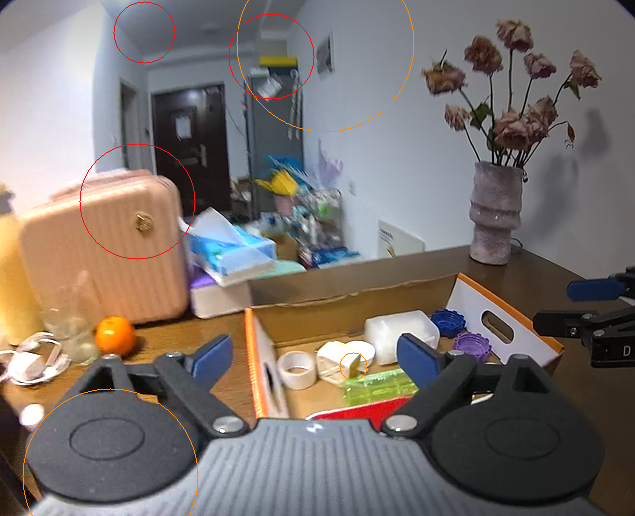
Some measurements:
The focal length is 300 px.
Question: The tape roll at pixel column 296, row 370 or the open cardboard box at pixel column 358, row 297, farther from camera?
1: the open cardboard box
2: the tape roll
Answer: 1

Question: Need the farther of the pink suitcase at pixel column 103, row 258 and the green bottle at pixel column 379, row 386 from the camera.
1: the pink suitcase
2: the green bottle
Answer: 1

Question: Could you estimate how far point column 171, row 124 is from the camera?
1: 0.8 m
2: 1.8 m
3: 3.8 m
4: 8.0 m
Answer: 3

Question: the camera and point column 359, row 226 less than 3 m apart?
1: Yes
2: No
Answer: 1

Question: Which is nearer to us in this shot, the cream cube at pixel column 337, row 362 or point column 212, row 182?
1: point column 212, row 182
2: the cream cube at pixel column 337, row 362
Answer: 2

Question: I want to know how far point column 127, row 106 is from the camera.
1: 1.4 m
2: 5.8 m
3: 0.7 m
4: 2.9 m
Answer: 4

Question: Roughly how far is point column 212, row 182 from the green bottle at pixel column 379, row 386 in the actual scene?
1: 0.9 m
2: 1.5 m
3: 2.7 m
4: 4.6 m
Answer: 4

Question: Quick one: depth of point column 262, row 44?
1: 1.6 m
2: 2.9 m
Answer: 2

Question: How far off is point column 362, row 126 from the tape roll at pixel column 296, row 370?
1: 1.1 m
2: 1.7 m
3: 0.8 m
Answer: 2

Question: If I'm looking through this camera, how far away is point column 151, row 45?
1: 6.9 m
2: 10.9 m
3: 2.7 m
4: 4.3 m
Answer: 3

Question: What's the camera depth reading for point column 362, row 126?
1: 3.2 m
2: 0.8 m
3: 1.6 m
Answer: 3

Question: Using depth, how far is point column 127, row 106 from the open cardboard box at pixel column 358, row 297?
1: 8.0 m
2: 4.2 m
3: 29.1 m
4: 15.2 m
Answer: 2

